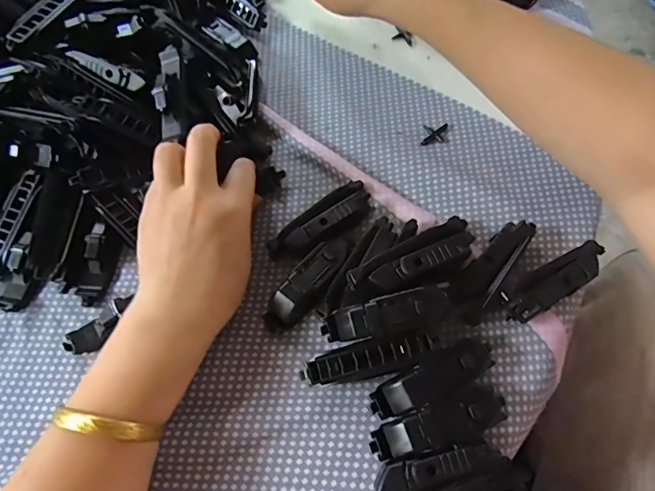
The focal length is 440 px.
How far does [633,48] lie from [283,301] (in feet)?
5.922

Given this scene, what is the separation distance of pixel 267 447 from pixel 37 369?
156 millimetres

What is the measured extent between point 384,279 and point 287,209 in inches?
4.06

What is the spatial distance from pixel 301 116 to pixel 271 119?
0.026 m

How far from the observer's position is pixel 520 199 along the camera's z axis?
0.317 m

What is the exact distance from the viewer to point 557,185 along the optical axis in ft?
1.059

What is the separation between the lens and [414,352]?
0.254 meters

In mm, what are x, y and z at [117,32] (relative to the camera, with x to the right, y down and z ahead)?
(-160, -163, 339)

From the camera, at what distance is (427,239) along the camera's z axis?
0.853 feet

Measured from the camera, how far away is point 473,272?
0.277 m

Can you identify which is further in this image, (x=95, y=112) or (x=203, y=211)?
(x=95, y=112)

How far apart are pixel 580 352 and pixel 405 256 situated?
0.243 meters

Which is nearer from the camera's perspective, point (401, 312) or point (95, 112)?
point (401, 312)

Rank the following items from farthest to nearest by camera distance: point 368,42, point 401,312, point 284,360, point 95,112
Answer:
point 368,42 → point 95,112 → point 284,360 → point 401,312

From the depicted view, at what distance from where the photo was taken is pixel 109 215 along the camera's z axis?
29.8 centimetres

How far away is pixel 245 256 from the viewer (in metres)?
0.266

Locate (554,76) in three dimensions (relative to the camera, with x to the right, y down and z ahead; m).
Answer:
(0.137, -0.102, 0.267)

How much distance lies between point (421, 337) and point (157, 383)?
0.146 metres

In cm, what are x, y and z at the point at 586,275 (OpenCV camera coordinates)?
(15.9, 1.8, 27.3)

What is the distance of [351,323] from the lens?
0.248 metres

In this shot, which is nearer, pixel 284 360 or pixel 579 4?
pixel 284 360

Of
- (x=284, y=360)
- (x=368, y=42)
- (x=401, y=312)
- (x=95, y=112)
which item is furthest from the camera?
(x=368, y=42)

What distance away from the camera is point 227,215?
0.256 metres
